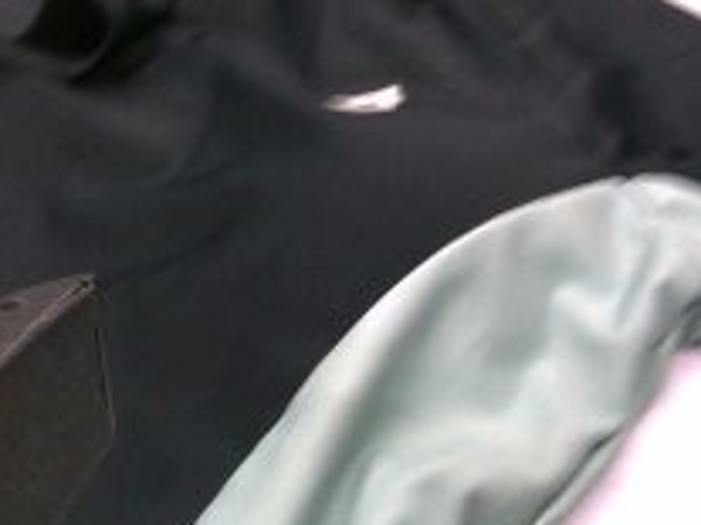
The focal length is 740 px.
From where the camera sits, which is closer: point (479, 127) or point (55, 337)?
point (55, 337)

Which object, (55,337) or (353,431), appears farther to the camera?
(353,431)

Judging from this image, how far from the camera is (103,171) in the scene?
21.8 centimetres

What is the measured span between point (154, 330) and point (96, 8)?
0.377 feet

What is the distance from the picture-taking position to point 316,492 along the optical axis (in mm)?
145

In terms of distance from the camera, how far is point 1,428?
0.234ft

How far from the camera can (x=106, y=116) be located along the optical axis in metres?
0.230

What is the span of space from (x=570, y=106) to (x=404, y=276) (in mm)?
87

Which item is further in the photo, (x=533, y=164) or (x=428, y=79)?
(x=428, y=79)

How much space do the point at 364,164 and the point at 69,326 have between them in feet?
0.365

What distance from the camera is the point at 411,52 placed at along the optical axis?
251 mm

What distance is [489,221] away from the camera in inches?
6.71

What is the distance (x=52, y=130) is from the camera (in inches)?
8.95

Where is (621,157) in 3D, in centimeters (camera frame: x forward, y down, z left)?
(19.7, -2.9, -7.4)

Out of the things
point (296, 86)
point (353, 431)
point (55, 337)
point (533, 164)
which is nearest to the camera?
point (55, 337)

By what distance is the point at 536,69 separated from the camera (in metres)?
0.231

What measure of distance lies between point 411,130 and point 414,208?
28 millimetres

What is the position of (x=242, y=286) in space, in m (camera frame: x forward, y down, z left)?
(0.179, 0.006, 0.026)

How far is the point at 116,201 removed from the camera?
210 mm

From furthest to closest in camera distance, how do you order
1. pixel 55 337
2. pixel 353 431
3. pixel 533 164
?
1. pixel 533 164
2. pixel 353 431
3. pixel 55 337

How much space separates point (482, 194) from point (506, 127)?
1.29 inches

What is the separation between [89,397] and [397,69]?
0.184 metres

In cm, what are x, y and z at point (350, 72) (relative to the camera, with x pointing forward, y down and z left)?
(24.8, -6.4, 0.0)
